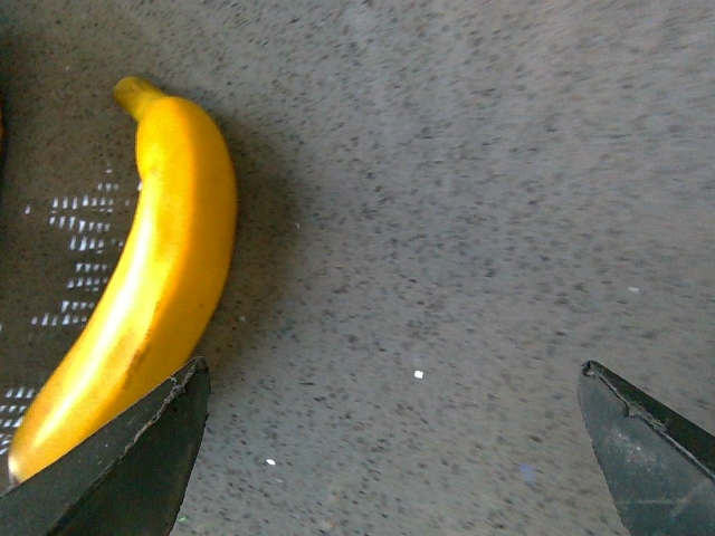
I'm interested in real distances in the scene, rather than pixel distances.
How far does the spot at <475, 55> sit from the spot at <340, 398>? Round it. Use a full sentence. The direct distance between the spot at <340, 398> and the spot at <475, 55> works out to 6 inches.
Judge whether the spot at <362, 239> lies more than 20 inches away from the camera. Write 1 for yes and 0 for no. 0
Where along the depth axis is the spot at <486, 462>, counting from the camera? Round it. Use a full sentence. The camera sees the spot at <486, 462> at a depth of 7 inches.
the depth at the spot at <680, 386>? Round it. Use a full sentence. The photo places the spot at <680, 386> at a depth of 6 inches.
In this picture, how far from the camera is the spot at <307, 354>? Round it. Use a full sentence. In camera coordinates, the spot at <307, 354> has a depth of 7 inches.
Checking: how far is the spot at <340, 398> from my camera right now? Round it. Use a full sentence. Measured from the camera, the spot at <340, 398> is 7 inches away.
